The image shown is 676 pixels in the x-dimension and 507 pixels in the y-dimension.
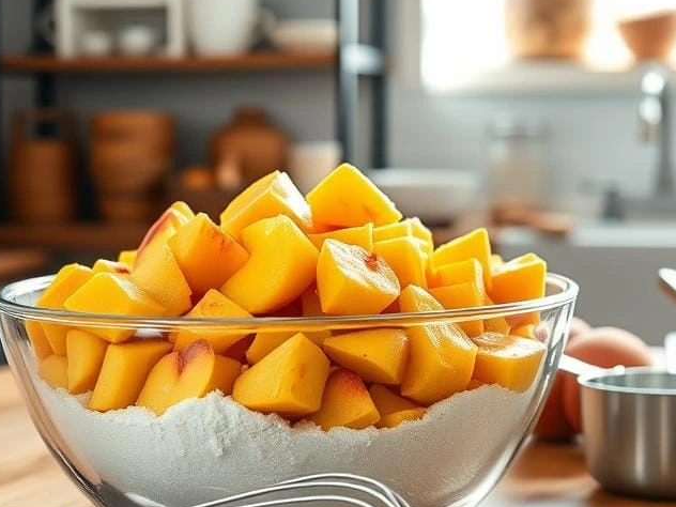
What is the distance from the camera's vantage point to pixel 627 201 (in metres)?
3.46

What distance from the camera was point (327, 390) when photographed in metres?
0.78

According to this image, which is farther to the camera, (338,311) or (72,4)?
(72,4)

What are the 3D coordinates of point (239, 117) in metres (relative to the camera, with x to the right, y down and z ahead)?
(-0.24, -0.34, 3.65)

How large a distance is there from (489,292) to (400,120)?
115 inches

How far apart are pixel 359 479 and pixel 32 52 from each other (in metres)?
3.30

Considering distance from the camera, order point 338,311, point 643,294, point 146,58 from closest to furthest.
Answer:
point 338,311, point 643,294, point 146,58

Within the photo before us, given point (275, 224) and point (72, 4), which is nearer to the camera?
point (275, 224)

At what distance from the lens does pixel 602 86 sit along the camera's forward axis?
11.8 ft

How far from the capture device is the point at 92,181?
150 inches

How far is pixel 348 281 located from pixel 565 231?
2275 millimetres

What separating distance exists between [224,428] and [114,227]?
2.87 m

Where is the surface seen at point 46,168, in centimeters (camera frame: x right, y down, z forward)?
(-72, -21, 372)

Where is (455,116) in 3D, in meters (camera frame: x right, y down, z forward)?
(0.30, -0.36, 3.77)

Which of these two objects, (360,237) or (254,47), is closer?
(360,237)

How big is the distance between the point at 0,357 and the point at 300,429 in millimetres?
2398

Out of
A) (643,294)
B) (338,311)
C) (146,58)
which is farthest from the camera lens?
(146,58)

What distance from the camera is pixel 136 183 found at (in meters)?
3.65

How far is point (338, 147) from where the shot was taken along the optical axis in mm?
3415

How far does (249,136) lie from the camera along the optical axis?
3.57 meters

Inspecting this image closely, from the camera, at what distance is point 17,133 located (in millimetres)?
3765

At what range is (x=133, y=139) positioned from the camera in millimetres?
3642

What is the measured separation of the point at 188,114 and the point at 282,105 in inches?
10.7
